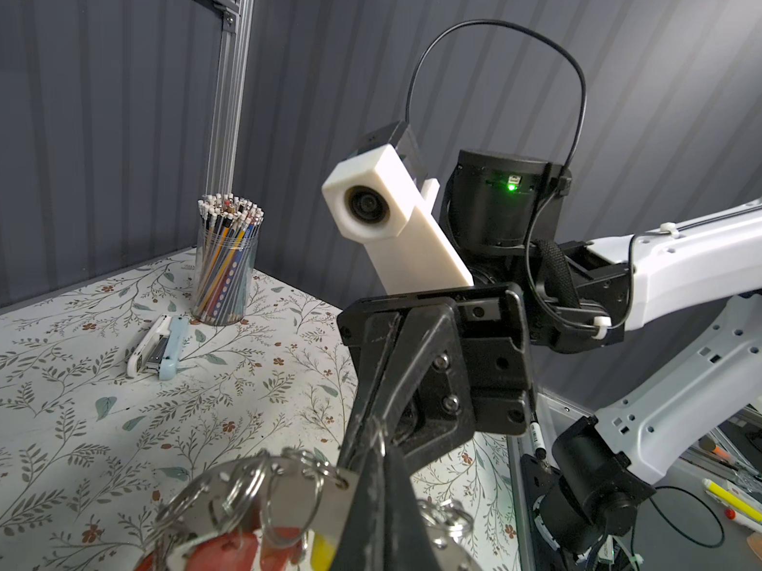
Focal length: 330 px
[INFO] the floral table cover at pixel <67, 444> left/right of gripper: Left.
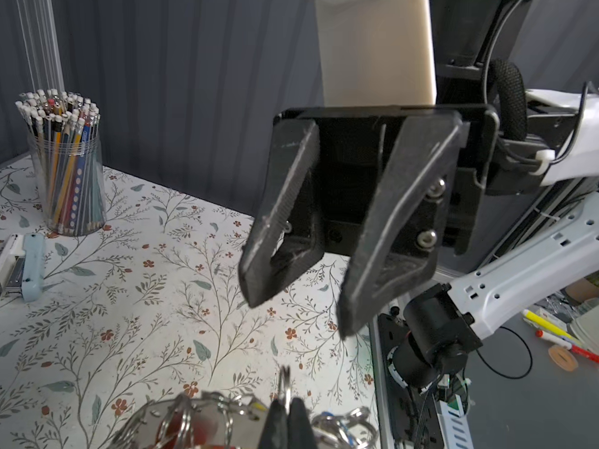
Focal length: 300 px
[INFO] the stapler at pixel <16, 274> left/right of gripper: Left.
